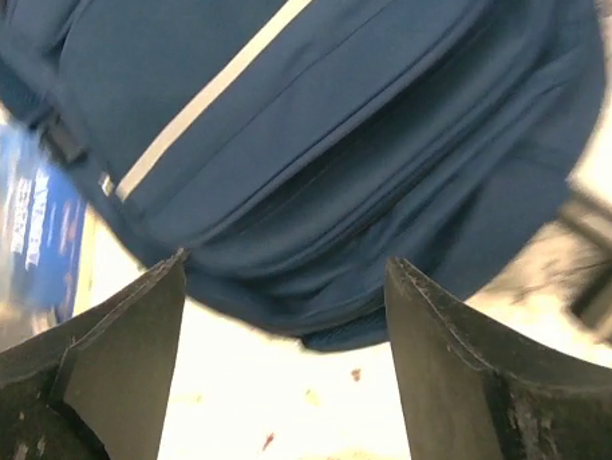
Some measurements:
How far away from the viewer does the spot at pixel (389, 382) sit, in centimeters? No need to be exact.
30

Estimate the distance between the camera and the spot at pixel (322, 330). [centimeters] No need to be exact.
26

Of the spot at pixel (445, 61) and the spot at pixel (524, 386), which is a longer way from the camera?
spot at pixel (445, 61)

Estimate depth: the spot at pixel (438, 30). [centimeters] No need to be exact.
20

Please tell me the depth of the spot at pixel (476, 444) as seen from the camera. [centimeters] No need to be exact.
7

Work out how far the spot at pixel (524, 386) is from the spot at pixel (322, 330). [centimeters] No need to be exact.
21

